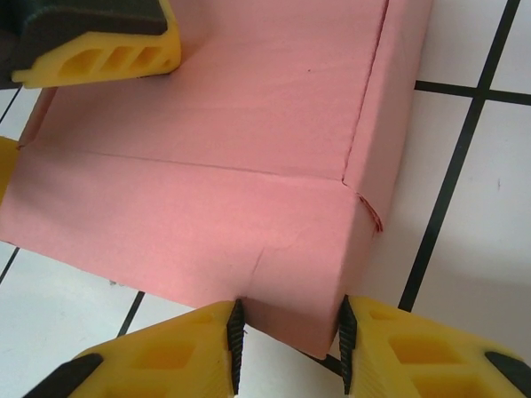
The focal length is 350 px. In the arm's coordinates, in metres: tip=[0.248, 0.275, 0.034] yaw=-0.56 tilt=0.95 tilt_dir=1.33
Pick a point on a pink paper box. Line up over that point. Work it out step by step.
Pink paper box: pixel (233, 176)
Going straight down, the gripper lands at: (291, 318)
Offset right in the picture ≈ -0.010 m
Offset up in the picture ≈ 0.037 m
Picture right, in the arm's axes = (cos(yaw), sin(yaw)) = (cos(-0.56), sin(-0.56)) = (0.847, -0.531)
Picture up, in the arm's axes = (-sin(yaw), cos(yaw)) = (0.531, 0.847)
Move = offset right * picture right + offset up * picture up = -0.010 * (0.847, -0.531) + 0.037 * (0.531, 0.847) = (0.011, 0.037) m
Target = tip + move = (0.248, 0.275) + (0.011, 0.037) = (0.259, 0.312) m
Length of the move = sqrt(0.011^2 + 0.037^2) = 0.039 m
Lined up to begin with (within 0.02 m)? 0.039 >= 0.02, so no
